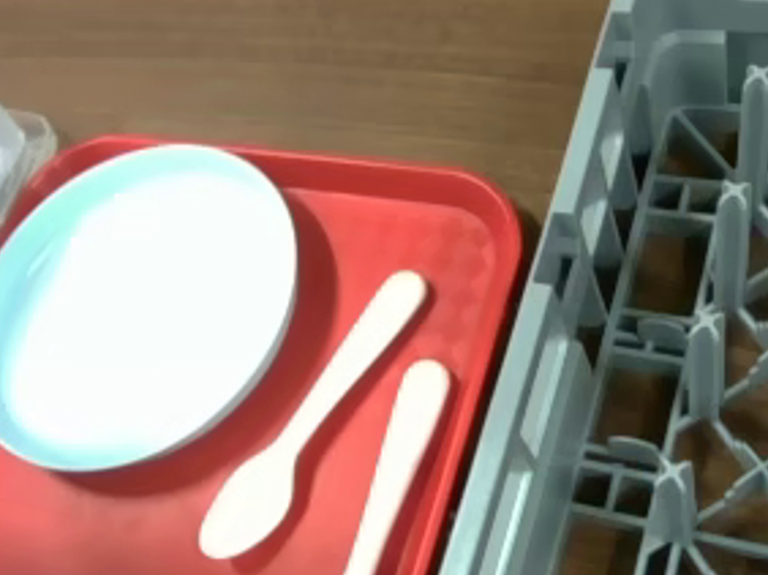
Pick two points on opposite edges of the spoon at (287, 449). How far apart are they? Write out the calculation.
Actual span: about 15.5 cm
Endpoints: (215, 558), (407, 270)
Span in the image = sqrt((407 - 215)^2 + (558 - 270)^2) = 346 px
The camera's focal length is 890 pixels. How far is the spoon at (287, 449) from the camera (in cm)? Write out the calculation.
Distance from the camera = focal length * actual span / span in the image = 890 * 15.5 / 346 = 39.9 cm
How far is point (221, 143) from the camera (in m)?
0.495
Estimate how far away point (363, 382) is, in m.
0.407
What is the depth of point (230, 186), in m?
0.464
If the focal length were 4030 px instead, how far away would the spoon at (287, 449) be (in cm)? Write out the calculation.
Distance from the camera = focal length * actual span / span in the image = 4030 * 15.5 / 346 = 180.5 cm
